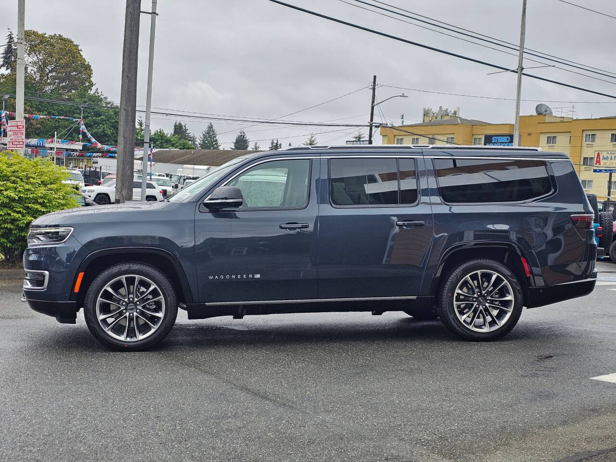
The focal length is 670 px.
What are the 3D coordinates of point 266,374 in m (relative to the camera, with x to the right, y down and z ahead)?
(-0.33, 1.17, 5.47)

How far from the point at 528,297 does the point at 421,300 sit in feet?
3.82

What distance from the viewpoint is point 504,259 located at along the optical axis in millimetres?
6922

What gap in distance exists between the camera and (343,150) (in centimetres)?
661

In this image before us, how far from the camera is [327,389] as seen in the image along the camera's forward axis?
5074 mm

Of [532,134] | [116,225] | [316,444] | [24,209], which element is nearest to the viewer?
[316,444]

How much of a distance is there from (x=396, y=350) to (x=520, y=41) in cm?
2529

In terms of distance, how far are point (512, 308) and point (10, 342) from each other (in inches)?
193

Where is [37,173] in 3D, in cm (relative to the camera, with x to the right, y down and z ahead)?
(-445, -95, 1109)

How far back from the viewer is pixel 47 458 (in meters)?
3.67

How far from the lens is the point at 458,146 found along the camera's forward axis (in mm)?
7152

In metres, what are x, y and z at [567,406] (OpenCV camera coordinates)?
(1.84, 1.25, 4.78)

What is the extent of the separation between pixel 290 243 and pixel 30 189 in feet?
20.7

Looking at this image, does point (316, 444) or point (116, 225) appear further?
point (116, 225)

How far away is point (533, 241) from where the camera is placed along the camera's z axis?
677 cm

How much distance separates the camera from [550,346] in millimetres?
6805

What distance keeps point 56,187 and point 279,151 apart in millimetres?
6045

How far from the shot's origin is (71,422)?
4242mm

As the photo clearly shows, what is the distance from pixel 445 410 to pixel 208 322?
375 cm

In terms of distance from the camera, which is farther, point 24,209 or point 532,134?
point 532,134

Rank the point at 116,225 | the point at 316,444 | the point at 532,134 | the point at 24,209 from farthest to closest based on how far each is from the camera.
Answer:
the point at 532,134, the point at 24,209, the point at 116,225, the point at 316,444

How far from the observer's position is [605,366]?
5.96m
